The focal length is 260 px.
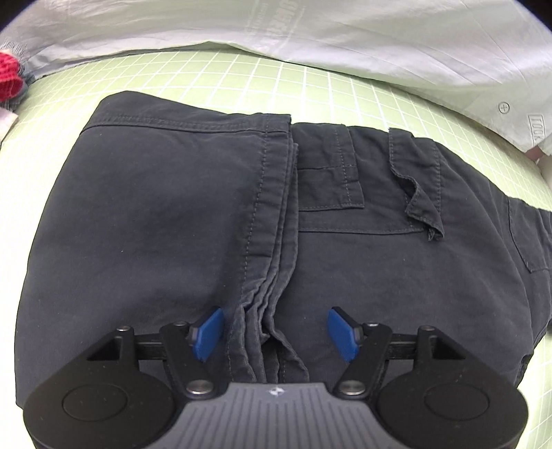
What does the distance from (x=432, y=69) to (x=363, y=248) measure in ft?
1.184

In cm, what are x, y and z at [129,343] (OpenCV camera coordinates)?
(-5.4, 3.5, 7.8)

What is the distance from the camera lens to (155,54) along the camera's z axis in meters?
0.327

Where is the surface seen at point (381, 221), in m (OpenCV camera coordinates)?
(0.084, -0.022, 0.192)

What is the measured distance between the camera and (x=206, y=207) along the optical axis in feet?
0.513

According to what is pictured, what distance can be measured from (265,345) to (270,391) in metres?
0.093

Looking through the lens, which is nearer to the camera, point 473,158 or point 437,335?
point 437,335

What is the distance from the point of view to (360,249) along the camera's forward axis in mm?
183

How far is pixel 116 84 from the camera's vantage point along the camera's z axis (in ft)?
0.910

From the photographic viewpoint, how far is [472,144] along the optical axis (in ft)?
1.090

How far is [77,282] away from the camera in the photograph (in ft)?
0.426

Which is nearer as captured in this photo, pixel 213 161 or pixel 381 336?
pixel 381 336

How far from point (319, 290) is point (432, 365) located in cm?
10.9

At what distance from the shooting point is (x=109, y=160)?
150 millimetres

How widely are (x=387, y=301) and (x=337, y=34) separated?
1.308 feet

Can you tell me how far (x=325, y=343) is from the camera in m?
0.155

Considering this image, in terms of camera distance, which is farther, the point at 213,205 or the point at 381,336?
the point at 213,205

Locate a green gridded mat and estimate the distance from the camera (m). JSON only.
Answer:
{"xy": [311, 90], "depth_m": 0.304}
